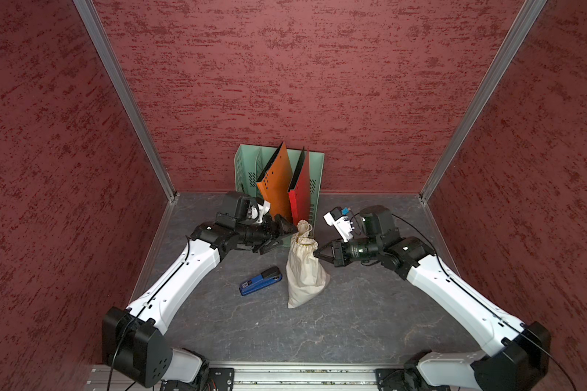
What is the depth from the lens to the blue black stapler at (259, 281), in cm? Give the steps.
Edges: (239, 291), (279, 271)
Real span ≈ 15.4 cm
Span in pixels = √((279 − 239)² + (291 − 271)²) = 45 px
Focal length ≈ 270 px
Depth = focal length × real span ÷ span in pixels = 270 × 15.4 ÷ 45 = 92.4 cm
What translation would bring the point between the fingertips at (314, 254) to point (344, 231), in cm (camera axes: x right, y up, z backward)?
6.9, 6.4, 5.7
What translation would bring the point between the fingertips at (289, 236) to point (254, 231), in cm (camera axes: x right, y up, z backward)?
-9.0, 1.8, 9.9
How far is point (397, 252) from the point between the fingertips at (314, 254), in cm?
24.3
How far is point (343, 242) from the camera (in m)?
0.658
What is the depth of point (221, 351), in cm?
81.1
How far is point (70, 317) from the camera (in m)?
0.692
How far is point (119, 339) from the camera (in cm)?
44.8
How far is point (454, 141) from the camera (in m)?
1.027
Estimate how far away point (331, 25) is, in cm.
74.9
